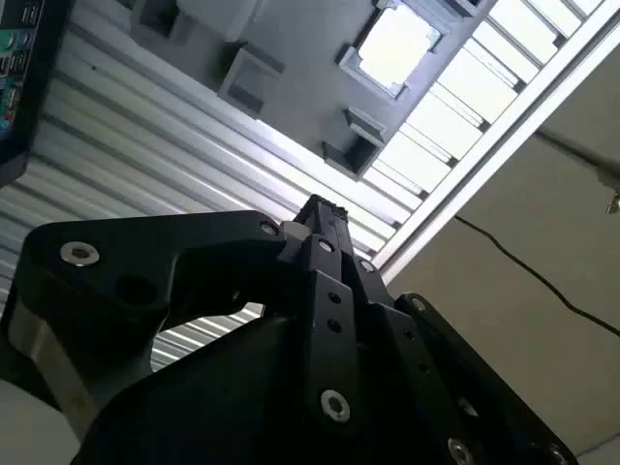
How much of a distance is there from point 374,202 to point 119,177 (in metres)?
0.239

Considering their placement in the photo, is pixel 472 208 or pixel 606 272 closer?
pixel 472 208

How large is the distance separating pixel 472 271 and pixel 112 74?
1381 millimetres

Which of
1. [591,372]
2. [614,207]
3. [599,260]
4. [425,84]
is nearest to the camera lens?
[425,84]

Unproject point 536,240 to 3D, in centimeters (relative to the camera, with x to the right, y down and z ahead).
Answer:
(78.6, 3.1, 131.6)

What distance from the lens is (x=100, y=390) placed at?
0.198 ft

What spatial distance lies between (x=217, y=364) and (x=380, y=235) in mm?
334

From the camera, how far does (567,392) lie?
6.085 feet

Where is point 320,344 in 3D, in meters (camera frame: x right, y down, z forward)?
(0.002, 0.022, 0.074)

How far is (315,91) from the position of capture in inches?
12.17

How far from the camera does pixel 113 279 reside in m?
0.068

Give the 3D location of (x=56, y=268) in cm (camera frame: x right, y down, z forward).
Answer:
(-4.3, 0.6, 6.4)

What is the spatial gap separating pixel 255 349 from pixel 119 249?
33 mm

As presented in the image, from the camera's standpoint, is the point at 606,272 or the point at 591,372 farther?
the point at 591,372

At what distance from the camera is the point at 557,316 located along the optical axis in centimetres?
153.8

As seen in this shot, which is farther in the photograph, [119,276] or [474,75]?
[474,75]

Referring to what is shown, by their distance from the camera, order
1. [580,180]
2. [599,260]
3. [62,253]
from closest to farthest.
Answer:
[62,253]
[580,180]
[599,260]

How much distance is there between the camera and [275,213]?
374 millimetres

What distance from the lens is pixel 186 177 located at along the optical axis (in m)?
0.352

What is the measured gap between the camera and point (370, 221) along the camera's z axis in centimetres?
38.0

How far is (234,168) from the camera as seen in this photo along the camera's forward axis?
0.349 m

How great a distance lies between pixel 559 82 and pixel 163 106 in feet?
1.082

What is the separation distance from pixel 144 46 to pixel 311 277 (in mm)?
280
